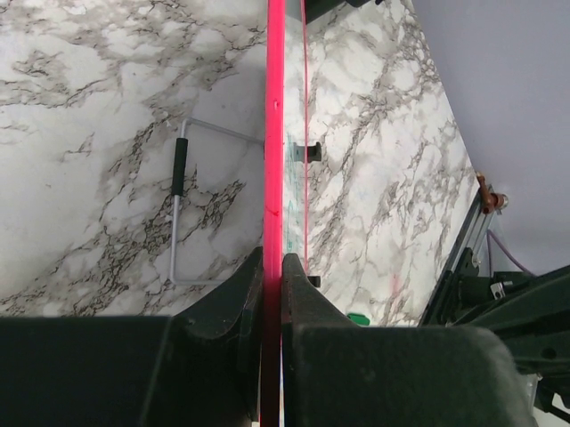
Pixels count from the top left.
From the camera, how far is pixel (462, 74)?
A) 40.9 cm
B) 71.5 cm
B
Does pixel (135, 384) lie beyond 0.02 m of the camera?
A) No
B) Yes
B
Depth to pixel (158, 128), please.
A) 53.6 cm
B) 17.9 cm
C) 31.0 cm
C
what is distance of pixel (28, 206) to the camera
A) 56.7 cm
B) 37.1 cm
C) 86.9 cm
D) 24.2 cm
D
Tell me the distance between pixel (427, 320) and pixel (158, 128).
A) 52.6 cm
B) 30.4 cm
A
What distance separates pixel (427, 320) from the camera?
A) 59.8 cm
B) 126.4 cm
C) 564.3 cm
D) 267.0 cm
A
